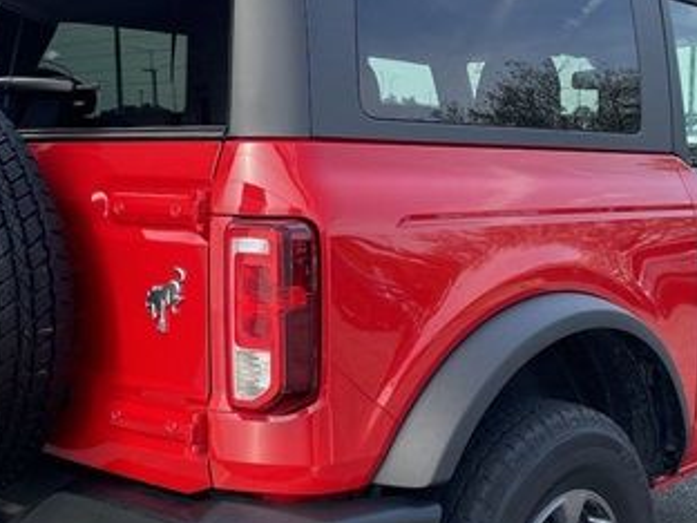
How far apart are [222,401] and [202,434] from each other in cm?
9

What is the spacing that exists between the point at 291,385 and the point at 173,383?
0.29 m

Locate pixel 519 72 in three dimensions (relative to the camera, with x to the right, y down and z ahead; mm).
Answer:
(418, -459, 2606)

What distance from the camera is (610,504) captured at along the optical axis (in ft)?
8.41

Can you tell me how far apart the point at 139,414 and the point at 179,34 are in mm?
939

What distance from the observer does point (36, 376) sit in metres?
2.16

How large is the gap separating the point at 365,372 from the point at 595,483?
0.77m

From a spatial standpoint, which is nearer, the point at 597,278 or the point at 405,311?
the point at 405,311

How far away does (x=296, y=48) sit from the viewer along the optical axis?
207cm

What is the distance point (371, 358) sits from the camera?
2074 millimetres

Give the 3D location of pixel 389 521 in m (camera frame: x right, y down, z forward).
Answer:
(0.08, 0.51, 2.06)

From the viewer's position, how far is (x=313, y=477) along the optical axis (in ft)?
6.64

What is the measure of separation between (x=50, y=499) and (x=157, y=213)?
0.66 meters

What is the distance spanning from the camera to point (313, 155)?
203 cm

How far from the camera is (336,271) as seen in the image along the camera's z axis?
6.58 ft

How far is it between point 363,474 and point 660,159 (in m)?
1.38

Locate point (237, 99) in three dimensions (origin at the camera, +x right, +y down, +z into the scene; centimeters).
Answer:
(-21, -31, 206)

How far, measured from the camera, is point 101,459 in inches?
90.6

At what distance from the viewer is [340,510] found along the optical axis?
81.1 inches

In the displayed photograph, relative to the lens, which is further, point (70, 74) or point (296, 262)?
point (70, 74)

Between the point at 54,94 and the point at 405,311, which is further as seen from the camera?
the point at 54,94
